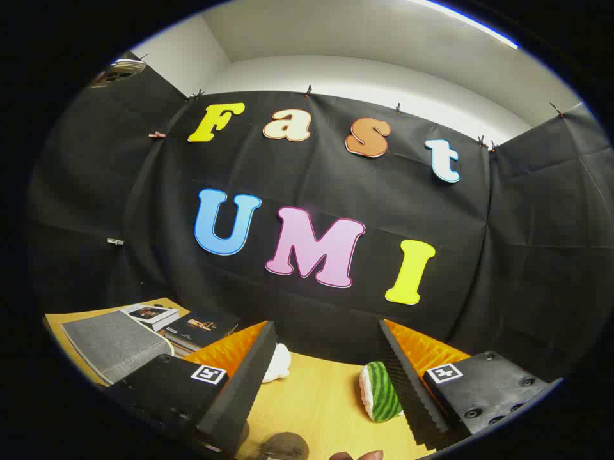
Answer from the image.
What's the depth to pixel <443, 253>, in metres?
0.766 m
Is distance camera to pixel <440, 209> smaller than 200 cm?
yep
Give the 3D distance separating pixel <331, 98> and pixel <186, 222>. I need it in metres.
1.037 m
